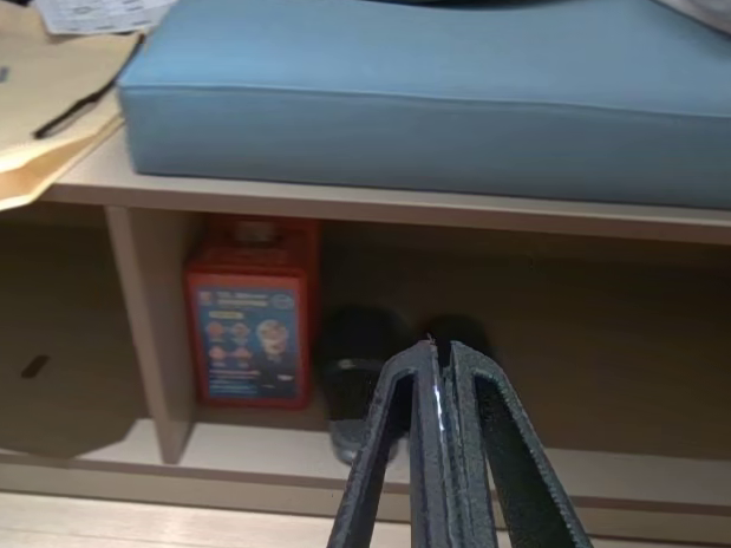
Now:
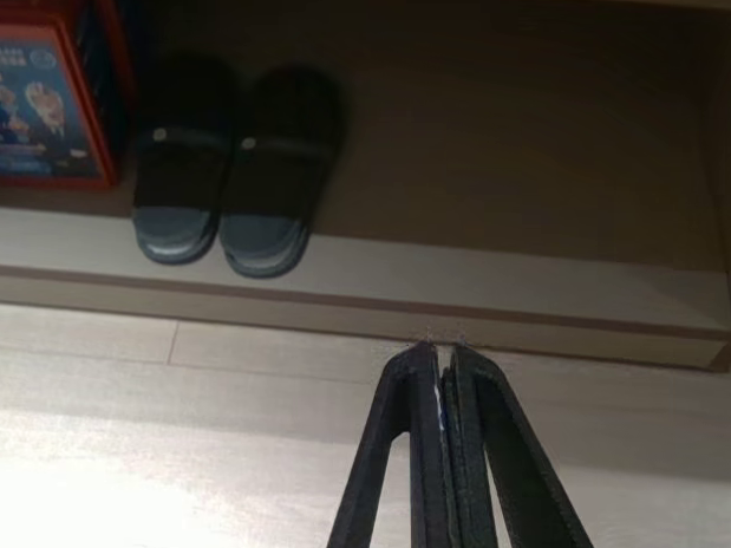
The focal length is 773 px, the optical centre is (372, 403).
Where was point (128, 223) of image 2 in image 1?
[324, 435]
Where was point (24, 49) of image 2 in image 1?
[268, 294]
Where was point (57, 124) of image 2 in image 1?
[276, 353]
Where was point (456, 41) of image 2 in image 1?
[564, 297]
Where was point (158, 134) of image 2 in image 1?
[344, 363]
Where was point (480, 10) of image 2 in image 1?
[577, 275]
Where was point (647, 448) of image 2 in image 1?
out of view
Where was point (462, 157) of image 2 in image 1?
[591, 382]
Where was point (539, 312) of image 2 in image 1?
[687, 503]
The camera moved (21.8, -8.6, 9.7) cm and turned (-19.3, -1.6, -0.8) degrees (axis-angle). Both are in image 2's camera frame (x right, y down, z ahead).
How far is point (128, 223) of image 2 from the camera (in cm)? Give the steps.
Match in image 1: (324, 435)
Lens distortion: small
With the camera's turn undone = (324, 435) rotated by (19.3, 1.6, 0.8) degrees = (346, 167)
Parallax in x = 346 − 128 = 218 px
Pixels from centre = 346 − 372 = -26 px
Depth = (focal length × move right − pixels from centre × move ahead) ÷ parallax = (773 × 21.8 − (-26) × 9.7) ÷ 218 = (16851.4 − (-252.2)) ÷ 218 = 17103.6 ÷ 218 = 78.5 cm
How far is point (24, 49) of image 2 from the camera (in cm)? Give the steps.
Match in image 1: (268, 294)
Lens distortion: small
With the camera's turn undone = (268, 294) rotated by (19.3, 1.6, 0.8) degrees = (283, 3)
Parallax in x = 283 − 24 = 259 px
Pixels from centre = 283 − 372 = -89 px
Depth = (focal length × move right − pixels from centre × move ahead) ÷ parallax = (773 × 21.8 − (-89) × 9.7) ÷ 259 = (16851.4 − (-863.3)) ÷ 259 = 17714.7 ÷ 259 = 68.4 cm
